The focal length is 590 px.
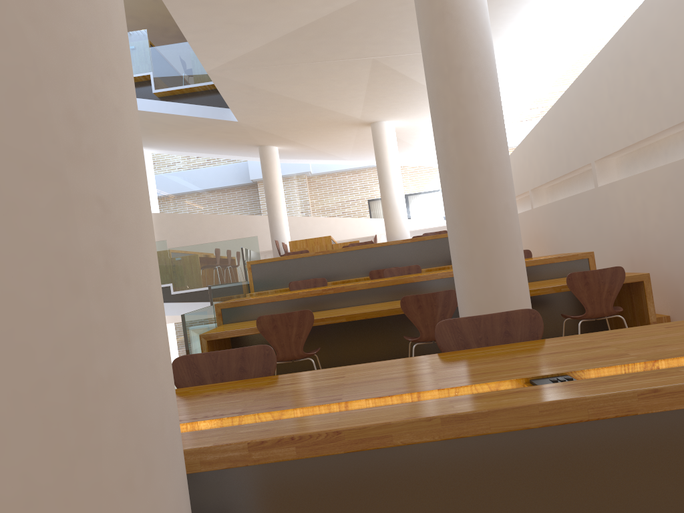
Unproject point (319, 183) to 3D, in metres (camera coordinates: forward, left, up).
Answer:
(15.09, 0.57, 1.86)

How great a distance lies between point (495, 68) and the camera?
3.51 meters

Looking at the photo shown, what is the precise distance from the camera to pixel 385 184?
10606mm

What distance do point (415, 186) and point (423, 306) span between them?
11.4 m

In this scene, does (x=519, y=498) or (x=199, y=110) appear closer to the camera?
(x=519, y=498)

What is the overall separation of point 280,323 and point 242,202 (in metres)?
11.6

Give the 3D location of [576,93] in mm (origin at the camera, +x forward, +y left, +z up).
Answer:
(6120, -2419, 1687)

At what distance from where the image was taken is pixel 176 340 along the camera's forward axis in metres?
15.1

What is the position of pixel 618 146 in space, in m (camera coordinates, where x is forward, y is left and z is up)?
(5.35, -2.50, 0.99)

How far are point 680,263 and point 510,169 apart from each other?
6.64 ft

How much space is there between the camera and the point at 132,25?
13462 mm

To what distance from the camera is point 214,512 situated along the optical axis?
1.20 m

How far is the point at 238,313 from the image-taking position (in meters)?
4.98

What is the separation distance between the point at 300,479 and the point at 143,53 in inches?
423

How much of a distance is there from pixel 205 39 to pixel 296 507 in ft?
18.8

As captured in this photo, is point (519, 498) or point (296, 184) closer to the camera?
point (519, 498)

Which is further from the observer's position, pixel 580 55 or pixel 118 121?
pixel 580 55

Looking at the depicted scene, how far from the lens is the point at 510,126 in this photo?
29.7 feet

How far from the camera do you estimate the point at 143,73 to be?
10511 mm

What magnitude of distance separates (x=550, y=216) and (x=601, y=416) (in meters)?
6.68

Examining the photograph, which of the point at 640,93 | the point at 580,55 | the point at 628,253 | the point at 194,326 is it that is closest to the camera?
the point at 194,326

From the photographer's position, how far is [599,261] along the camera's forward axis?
6.13 m

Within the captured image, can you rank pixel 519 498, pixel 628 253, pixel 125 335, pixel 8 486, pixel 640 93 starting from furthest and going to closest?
1. pixel 628 253
2. pixel 640 93
3. pixel 519 498
4. pixel 125 335
5. pixel 8 486
